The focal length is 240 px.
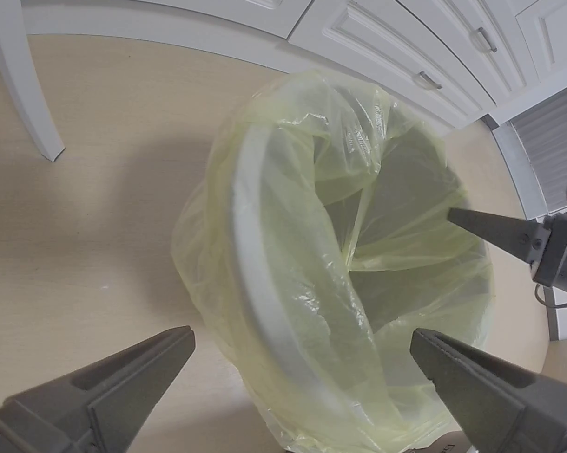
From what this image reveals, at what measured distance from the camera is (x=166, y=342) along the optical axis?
8.0 cm

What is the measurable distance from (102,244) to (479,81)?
94.0cm

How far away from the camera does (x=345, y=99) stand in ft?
0.461

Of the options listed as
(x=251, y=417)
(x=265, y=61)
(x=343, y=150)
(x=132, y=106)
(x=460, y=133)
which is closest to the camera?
(x=343, y=150)

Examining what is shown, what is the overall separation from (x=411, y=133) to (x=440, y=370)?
0.185m

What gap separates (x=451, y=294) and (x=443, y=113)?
0.785 m

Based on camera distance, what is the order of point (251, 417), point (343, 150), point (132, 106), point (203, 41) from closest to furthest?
point (343, 150) → point (251, 417) → point (132, 106) → point (203, 41)

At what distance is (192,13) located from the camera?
1.022 ft

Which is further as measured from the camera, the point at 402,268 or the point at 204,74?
the point at 204,74

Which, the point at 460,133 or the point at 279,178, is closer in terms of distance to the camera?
the point at 279,178

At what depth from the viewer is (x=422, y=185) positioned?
0.205 meters

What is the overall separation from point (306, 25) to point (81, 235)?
493mm

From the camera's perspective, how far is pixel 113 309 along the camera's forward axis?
0.779 ft

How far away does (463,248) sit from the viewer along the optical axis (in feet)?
0.614

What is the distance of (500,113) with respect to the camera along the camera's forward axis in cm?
146.8

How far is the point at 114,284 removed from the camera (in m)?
0.246

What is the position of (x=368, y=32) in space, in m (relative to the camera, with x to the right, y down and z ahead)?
(0.164, -0.389, 0.378)

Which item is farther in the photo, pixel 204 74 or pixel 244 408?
pixel 204 74

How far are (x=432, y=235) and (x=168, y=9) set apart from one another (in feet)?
1.677

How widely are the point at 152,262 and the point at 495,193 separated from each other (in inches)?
63.84

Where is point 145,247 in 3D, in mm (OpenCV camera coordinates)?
(-169, 27, 275)

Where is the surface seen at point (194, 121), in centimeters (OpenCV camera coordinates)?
(-14.3, -16.5, 35.3)

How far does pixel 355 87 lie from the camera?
0.467 feet
